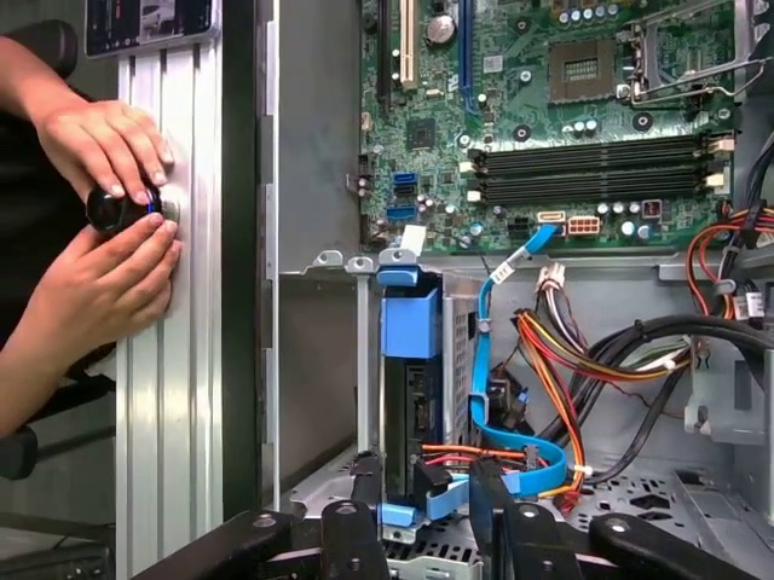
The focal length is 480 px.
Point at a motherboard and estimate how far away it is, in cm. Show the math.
Position in the image: (582, 115)
Edges: (360, 127), (733, 127)
Apparent size = 733 - 360 = 373 px
Physical size ~ 24.3 cm
Depth = focal length * physical size / apparent size = 480 * 24.3 / 373 = 31.3 cm
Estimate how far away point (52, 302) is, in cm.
42.4
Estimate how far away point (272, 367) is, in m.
0.222
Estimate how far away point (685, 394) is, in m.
0.306
